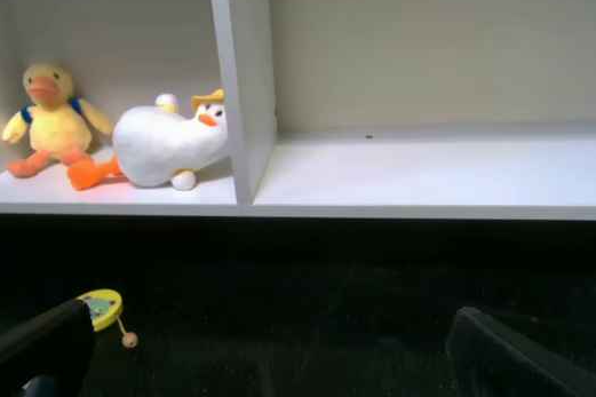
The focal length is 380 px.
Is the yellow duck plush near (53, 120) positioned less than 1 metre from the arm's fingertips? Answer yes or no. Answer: yes
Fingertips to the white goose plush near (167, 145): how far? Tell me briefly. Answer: The distance from the fingertips to the white goose plush near (167, 145) is 0.262 metres.
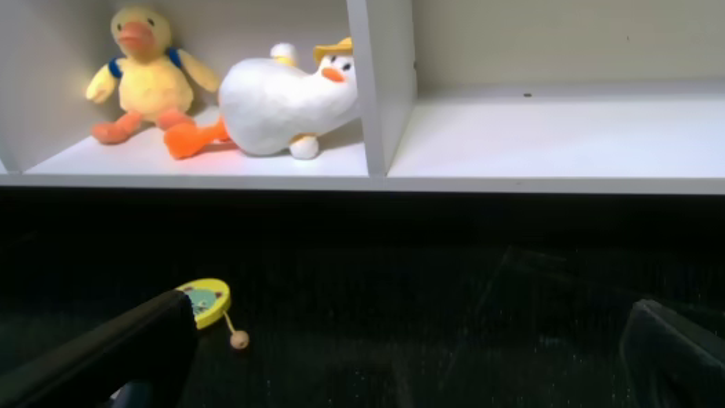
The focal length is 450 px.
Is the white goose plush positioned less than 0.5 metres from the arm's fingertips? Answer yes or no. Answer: yes
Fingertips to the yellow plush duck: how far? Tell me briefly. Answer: The distance from the fingertips to the yellow plush duck is 0.408 metres.
